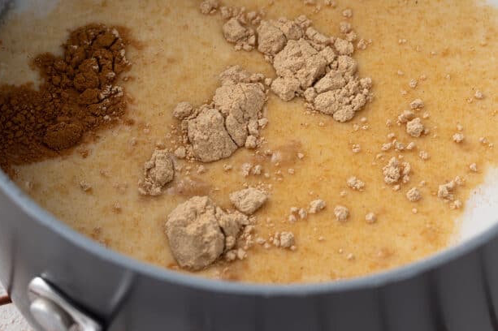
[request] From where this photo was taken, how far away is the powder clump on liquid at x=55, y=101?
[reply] About 44.2 centimetres
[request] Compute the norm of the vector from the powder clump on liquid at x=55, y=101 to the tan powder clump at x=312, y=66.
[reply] About 6.8 centimetres
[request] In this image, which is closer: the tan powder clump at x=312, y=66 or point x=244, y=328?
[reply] Point x=244, y=328
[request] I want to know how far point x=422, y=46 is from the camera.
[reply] About 45.7 centimetres
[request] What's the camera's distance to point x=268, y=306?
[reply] About 35.0 centimetres
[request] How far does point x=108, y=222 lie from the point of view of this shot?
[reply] About 42.3 centimetres
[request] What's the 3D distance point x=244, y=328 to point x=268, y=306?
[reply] About 1.0 centimetres
